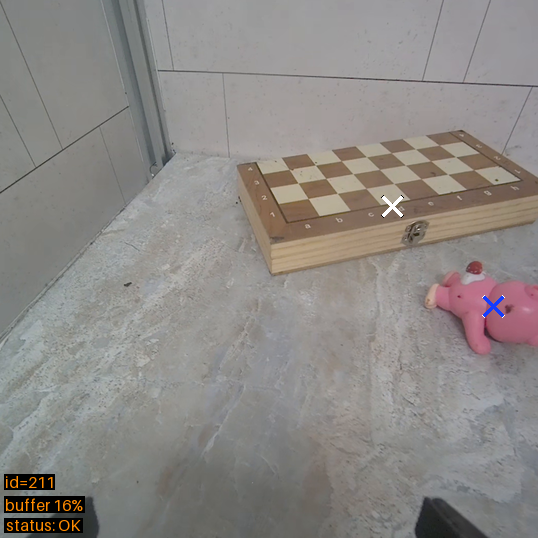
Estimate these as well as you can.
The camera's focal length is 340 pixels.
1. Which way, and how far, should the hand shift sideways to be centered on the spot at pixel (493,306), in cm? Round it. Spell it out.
Right by fourteen centimetres
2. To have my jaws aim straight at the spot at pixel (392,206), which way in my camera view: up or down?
Up
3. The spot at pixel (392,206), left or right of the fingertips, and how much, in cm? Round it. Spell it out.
Right by eleven centimetres
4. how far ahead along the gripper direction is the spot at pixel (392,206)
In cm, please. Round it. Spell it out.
Twenty-one centimetres
